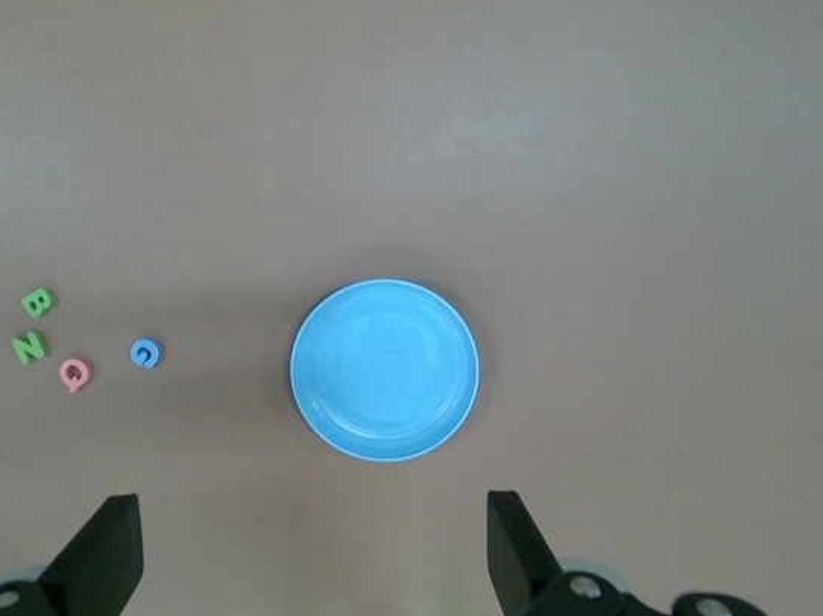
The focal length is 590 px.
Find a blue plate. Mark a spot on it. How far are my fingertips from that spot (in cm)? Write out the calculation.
Where the fingertips would meet: pixel (313, 503), depth ≈ 16.4 cm
Blue plate: pixel (384, 354), depth ≈ 63.5 cm
Forward = object depth − fingertip depth = 63.5 − 16.4 = 47.1 cm
Right of the fingertips ≈ 4.6 cm
Down from the fingertips ≈ 1.0 cm
Distance = √(forward² + right² + down²) = √(47.1² + 4.6² + 1.0²) = 47.3 cm
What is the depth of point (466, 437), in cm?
64.8
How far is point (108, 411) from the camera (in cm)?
66.8
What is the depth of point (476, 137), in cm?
60.2
